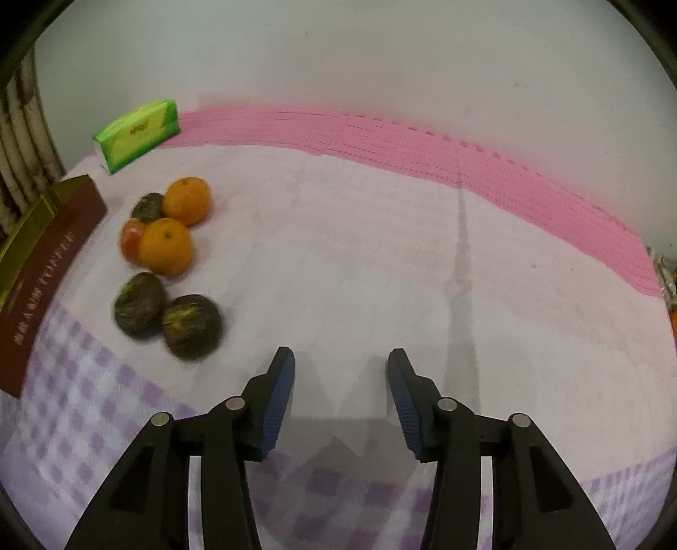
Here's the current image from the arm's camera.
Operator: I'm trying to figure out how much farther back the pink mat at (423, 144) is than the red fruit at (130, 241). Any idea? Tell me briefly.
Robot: About 14.6 cm.
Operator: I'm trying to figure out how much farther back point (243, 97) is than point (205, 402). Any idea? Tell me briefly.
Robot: About 22.0 cm.
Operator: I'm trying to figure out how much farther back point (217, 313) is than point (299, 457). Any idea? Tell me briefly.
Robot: About 2.2 cm.
